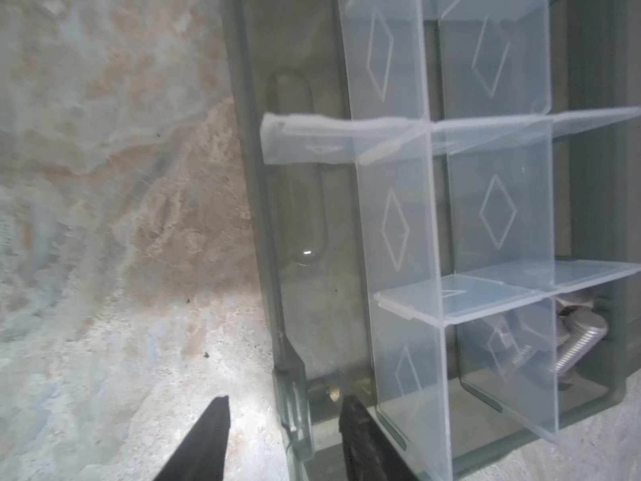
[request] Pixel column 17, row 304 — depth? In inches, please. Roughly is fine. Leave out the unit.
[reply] 4
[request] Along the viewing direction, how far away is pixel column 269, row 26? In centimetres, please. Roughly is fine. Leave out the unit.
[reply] 14
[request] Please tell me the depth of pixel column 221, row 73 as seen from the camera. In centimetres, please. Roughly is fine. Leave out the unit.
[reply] 14
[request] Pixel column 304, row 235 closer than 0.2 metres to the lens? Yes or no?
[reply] Yes
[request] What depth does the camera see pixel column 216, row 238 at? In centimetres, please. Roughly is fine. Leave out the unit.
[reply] 14
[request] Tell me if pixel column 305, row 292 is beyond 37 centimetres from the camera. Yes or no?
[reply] No
